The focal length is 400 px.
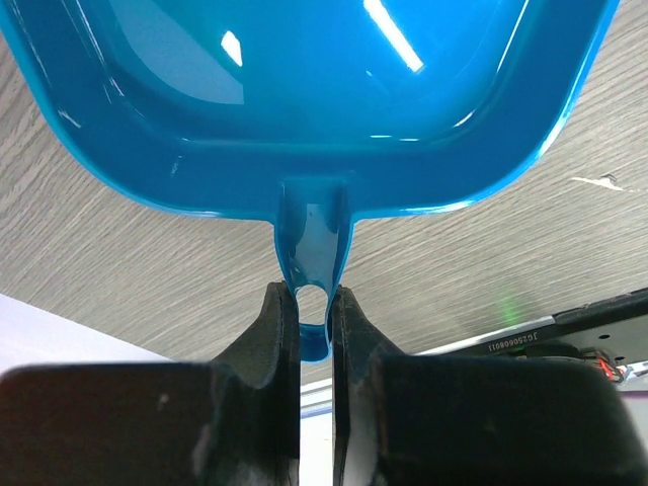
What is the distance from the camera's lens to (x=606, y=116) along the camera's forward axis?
0.459 feet

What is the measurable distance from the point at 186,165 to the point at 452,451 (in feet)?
0.322

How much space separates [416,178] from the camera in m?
0.104

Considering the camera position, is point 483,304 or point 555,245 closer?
point 555,245

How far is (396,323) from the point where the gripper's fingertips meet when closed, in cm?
13.0

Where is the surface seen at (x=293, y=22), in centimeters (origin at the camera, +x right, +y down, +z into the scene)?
(-0.8, -5.6, 9.9)

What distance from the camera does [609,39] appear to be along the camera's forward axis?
12.0 cm

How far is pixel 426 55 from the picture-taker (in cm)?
10.2

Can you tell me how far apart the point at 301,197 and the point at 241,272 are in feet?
0.417

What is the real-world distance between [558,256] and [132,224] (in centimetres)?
21.6

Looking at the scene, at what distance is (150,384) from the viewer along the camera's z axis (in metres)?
0.033

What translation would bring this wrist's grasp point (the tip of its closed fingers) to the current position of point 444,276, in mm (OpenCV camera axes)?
(70, -1, 71)

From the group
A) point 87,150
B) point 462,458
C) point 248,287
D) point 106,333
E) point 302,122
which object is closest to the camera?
point 462,458

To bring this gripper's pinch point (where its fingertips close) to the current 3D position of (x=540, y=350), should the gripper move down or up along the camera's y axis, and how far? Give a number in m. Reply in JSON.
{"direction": "down", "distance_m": 0.052}

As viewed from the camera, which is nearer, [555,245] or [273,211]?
[273,211]

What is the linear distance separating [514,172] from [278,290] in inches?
3.10

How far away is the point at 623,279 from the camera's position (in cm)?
21.5

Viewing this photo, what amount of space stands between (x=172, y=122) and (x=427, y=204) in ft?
0.237

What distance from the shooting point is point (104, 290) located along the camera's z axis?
0.809 ft

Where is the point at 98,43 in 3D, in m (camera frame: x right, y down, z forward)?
(-0.055, -0.049, 0.095)

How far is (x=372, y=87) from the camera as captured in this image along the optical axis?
0.107 metres

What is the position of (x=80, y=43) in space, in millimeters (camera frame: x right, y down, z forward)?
(-57, -47, 91)

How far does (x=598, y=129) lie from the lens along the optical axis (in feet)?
0.471

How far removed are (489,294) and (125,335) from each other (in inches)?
10.14

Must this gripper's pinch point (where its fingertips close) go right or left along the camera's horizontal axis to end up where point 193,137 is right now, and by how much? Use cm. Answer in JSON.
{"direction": "left", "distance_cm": 3.4}

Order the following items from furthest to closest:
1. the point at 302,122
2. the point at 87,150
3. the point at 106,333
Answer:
the point at 106,333, the point at 302,122, the point at 87,150

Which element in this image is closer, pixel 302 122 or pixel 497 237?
pixel 302 122
